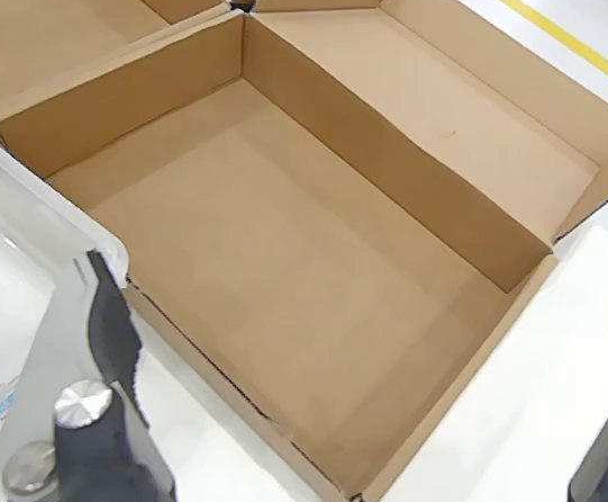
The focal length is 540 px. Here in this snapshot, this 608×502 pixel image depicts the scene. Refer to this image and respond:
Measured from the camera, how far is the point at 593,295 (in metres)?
0.414

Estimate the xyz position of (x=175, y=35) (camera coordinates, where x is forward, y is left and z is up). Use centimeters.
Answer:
(42.3, 10.0, 16.5)

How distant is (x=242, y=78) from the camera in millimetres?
498

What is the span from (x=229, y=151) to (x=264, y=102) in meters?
0.064

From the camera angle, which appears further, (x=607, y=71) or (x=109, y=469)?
(x=607, y=71)

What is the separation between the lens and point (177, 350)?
351mm

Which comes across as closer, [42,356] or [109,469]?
[109,469]

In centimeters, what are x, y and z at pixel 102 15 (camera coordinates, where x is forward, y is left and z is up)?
(51.9, 18.8, 21.9)

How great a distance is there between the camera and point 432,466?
1.109 feet

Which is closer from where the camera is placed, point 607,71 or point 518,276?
point 518,276

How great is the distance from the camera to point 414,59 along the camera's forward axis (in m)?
0.506

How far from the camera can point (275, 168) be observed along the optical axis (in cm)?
45.0

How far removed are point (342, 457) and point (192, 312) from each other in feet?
0.446

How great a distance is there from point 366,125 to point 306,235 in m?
0.100

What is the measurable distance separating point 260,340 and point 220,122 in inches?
7.77

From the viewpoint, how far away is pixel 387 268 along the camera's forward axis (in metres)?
0.412

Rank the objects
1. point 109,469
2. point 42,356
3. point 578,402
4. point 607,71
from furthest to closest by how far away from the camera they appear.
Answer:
point 607,71, point 578,402, point 42,356, point 109,469

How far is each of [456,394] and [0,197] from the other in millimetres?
294

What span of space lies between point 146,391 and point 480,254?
0.250 m

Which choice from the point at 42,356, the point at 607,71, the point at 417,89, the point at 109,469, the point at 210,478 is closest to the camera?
the point at 109,469

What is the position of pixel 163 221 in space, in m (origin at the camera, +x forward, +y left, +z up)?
(0.414, 0.103, 0.023)

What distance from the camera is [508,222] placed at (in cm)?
37.3

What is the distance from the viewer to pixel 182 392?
350 millimetres
